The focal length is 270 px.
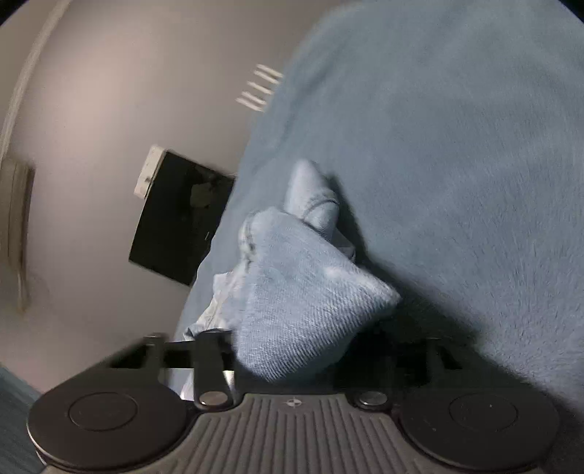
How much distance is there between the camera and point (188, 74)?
1190 millimetres

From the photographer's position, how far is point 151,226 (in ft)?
4.577

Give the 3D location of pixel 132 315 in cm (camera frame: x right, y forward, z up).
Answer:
(-116.2, 169.0, -44.0)

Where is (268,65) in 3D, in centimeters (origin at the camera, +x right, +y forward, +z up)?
(-12.4, 120.6, 104.3)

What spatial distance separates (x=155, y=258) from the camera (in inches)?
57.33

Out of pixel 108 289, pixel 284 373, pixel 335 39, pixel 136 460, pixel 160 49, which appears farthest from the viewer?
pixel 108 289

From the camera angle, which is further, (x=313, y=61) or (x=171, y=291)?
(x=171, y=291)

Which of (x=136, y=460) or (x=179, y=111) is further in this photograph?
(x=179, y=111)

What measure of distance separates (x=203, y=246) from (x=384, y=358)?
1.511 metres

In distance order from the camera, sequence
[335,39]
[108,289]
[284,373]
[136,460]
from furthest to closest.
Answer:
[108,289] > [335,39] > [284,373] > [136,460]

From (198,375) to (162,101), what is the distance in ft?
5.434

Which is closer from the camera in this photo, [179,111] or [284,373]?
[284,373]

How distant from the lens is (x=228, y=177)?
54.55 inches

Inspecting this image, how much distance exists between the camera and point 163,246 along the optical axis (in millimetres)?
1443

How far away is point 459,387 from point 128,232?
1.833 metres

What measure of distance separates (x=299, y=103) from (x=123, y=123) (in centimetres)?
146.0

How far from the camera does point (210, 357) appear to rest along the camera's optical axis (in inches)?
3.02

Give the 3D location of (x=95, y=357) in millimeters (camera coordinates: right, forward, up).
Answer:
(-1567, 1618, -819)

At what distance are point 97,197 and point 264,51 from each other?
136.9cm

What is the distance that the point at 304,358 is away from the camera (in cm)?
8.0

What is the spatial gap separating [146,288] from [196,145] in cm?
99.8

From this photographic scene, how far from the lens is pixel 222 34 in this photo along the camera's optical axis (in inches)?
43.28

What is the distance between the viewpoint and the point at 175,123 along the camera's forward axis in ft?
4.276
